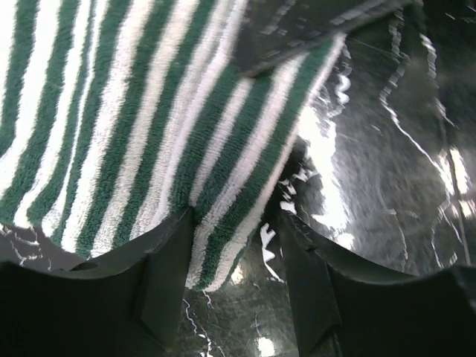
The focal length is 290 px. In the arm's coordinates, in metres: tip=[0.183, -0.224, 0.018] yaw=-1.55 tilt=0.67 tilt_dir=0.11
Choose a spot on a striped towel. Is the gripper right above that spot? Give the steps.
Striped towel: at (132, 123)
Where the gripper would land: (235, 218)
Offset right in the picture: about -0.048 m
Offset up in the picture: about 0.048 m
Picture right, in the arm's axes = (cos(yaw), sin(yaw)) = (cos(-1.55), sin(-1.55)) = (0.021, -1.000)
Picture up, in the arm's axes = (-sin(yaw), cos(yaw)) = (1.000, 0.021)
Move = offset right * picture right + offset up * picture up = -0.048 * (0.021, -1.000) + 0.048 * (1.000, 0.021) = (0.047, 0.049) m
Goal = tip + move = (0.183, -0.224) + (0.047, 0.049) = (0.230, -0.175) m
Distance to move = sqrt(0.047^2 + 0.049^2) = 0.068 m
Lined up (within 0.02 m)? 0.068 >= 0.02, so no
